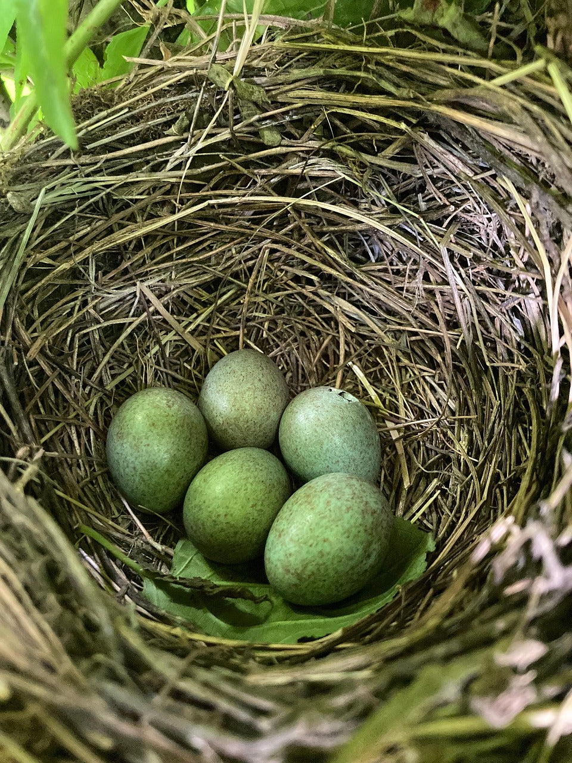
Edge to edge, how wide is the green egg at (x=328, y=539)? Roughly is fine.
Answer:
22 mm
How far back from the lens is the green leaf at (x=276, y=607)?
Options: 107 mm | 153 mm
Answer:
153 mm
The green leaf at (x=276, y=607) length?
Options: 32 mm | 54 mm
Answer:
54 mm
